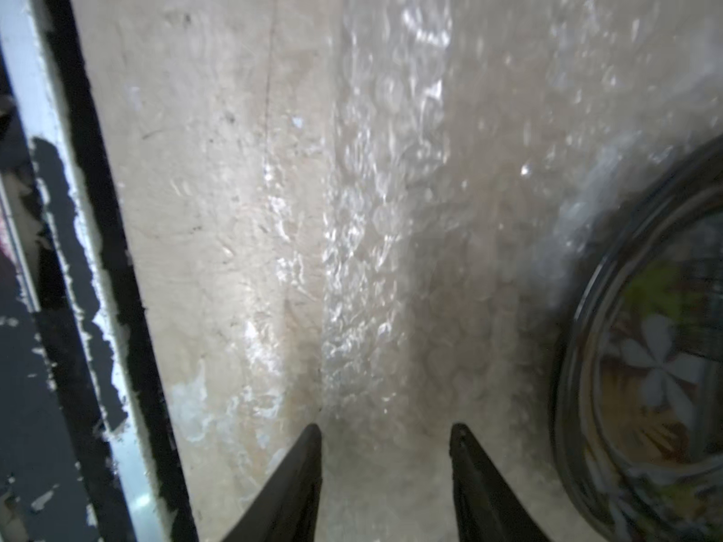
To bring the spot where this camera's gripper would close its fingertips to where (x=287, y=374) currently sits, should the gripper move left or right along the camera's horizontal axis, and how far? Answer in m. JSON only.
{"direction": "left", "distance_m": 0.032}

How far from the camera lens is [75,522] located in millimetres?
107

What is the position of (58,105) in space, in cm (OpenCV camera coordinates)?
(-7.7, -4.0, 8.4)

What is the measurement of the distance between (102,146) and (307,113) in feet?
0.181

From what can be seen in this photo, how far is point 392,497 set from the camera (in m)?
0.114

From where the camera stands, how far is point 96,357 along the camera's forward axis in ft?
0.318

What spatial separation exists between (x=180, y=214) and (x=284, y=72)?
0.155 feet

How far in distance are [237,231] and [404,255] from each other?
0.165 ft

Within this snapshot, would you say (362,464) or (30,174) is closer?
(30,174)

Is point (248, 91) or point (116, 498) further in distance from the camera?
point (116, 498)

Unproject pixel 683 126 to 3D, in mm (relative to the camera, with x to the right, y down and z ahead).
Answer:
(107, -45, 93)

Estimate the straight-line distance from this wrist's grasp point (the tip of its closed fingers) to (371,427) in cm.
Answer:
1.4

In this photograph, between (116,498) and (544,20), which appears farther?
(116,498)

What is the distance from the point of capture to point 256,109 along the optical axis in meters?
0.086

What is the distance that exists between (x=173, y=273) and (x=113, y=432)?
0.053 meters

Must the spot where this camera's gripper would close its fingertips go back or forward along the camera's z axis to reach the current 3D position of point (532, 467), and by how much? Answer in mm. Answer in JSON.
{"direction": "forward", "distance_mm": 21}

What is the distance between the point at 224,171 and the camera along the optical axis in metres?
0.089

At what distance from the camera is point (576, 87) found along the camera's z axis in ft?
0.293

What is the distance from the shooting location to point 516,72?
8.8cm

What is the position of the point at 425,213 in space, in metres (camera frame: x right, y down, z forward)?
(0.020, -0.017, 0.094)

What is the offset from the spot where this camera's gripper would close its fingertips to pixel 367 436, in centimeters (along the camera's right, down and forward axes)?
(-0.5, 0.4, 1.3)

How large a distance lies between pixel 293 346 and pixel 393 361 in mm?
33

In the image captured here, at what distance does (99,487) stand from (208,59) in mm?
127

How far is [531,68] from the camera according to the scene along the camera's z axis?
0.088 meters

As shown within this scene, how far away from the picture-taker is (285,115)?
87 millimetres
